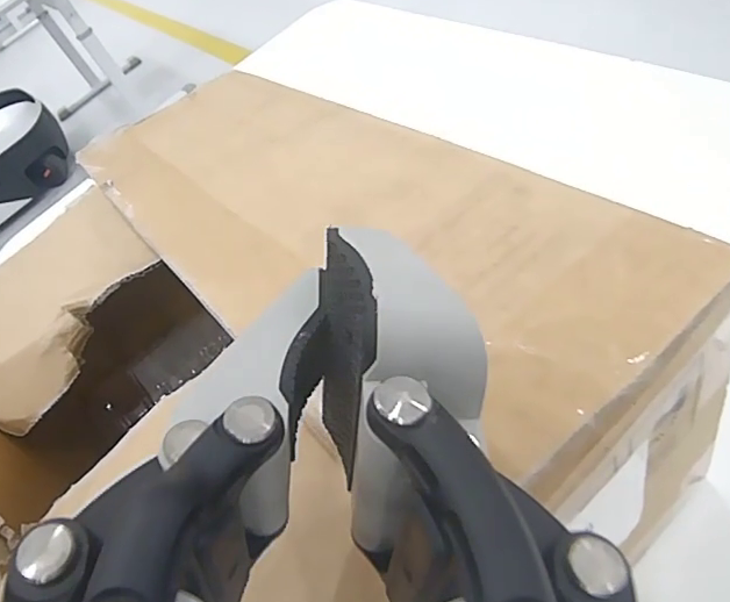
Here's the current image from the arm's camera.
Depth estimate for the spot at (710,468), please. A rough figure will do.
The spot at (710,468) sits about 11in away.

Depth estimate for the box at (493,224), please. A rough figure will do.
The box at (493,224) sits about 7in away.

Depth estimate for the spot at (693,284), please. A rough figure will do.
The spot at (693,284) sits about 6in away.

